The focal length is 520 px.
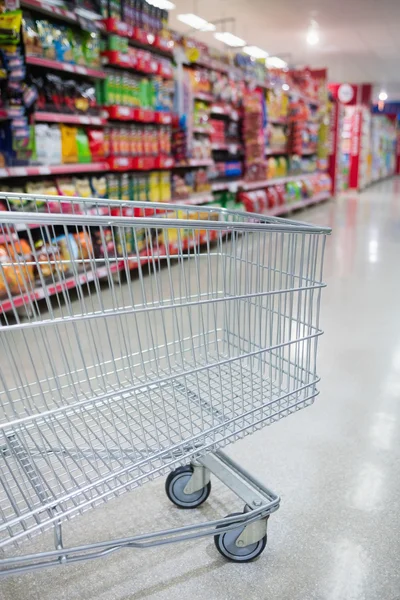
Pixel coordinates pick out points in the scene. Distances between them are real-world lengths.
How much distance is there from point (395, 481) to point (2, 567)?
1.39 metres

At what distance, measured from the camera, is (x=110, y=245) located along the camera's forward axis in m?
4.61

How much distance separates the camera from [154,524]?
1.71 meters

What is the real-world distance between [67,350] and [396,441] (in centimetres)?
186

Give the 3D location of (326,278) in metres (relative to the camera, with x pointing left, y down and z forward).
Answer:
(-1.21, -0.21, 4.94)

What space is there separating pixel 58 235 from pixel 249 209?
13.1ft

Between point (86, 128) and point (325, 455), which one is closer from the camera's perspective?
point (325, 455)

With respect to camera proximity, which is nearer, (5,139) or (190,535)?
(190,535)

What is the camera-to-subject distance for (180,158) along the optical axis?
5.63 meters

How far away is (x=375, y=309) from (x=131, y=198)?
2472 mm

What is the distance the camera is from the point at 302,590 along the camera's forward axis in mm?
1463

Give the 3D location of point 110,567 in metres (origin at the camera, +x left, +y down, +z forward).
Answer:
(0.27, 0.80, 1.53)

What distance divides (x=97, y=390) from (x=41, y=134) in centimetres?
230

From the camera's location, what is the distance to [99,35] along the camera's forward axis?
14.3 feet

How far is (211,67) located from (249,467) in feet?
18.0

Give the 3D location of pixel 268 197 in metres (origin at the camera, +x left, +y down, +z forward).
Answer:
(-1.10, -1.65, 8.28)

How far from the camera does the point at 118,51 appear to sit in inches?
173

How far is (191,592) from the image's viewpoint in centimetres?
144

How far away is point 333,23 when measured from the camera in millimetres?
10250

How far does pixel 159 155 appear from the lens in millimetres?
5188

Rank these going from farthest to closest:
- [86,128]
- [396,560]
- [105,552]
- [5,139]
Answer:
[86,128] → [5,139] → [396,560] → [105,552]

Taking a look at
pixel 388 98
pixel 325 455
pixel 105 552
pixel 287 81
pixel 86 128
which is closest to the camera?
pixel 105 552

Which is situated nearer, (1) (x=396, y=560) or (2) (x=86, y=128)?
(1) (x=396, y=560)
